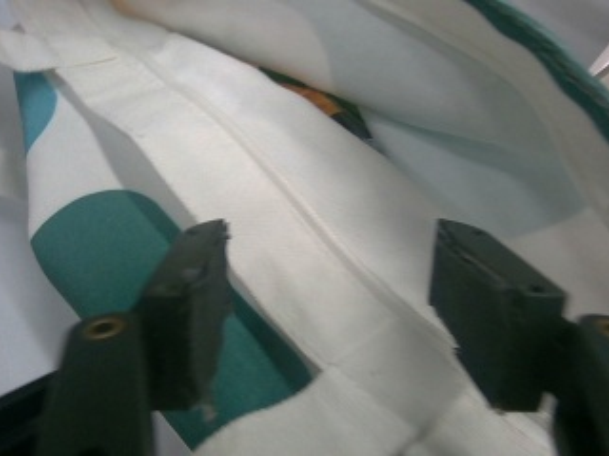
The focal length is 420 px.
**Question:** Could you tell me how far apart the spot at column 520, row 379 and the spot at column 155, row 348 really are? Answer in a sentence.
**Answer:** A string stretched from the spot at column 520, row 379 to the spot at column 155, row 348 would measure 6 centimetres.

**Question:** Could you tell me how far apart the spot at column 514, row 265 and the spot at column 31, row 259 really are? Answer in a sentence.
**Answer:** A string stretched from the spot at column 514, row 265 to the spot at column 31, row 259 would measure 22 centimetres.

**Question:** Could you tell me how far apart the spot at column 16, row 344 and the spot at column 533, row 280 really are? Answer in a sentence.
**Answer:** A string stretched from the spot at column 16, row 344 to the spot at column 533, row 280 would measure 21 centimetres.

